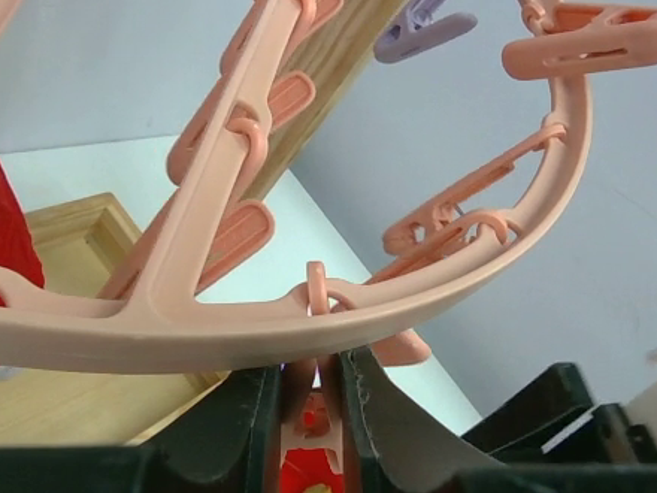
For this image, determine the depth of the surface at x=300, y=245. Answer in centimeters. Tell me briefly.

77.8 centimeters.

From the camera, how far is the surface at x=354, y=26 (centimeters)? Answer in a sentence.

It's 35.0 centimeters away.

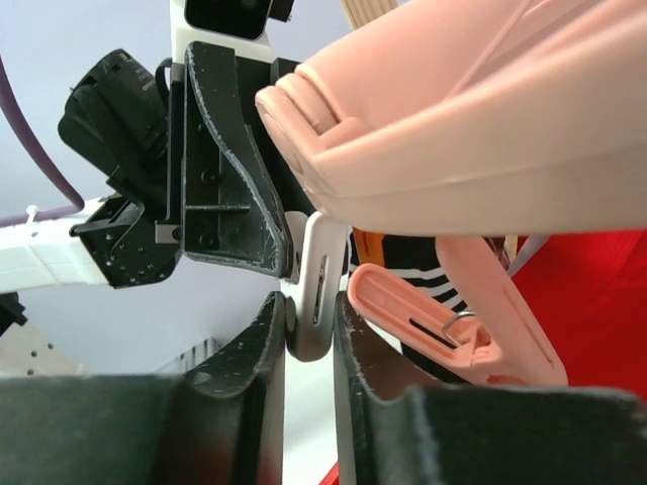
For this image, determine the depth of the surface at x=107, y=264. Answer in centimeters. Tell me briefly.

29.9 centimeters.

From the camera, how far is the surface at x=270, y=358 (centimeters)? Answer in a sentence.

It's 8.5 centimeters away.

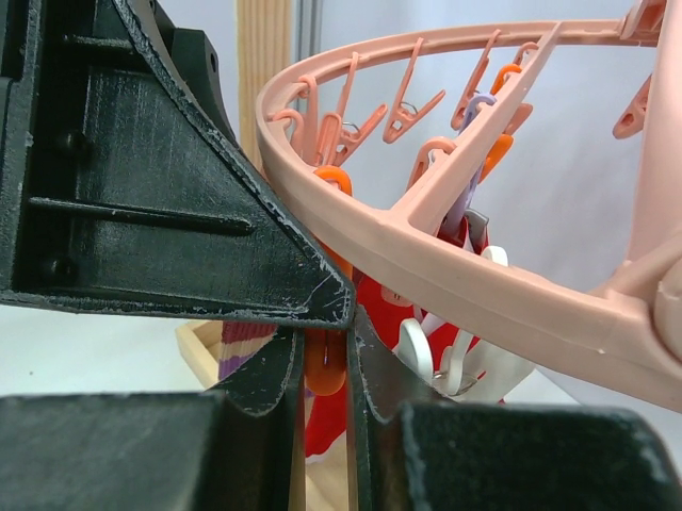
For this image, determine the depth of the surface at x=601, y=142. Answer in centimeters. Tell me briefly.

44.2 centimeters.

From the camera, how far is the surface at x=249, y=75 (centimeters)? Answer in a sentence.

It's 35.7 centimeters away.

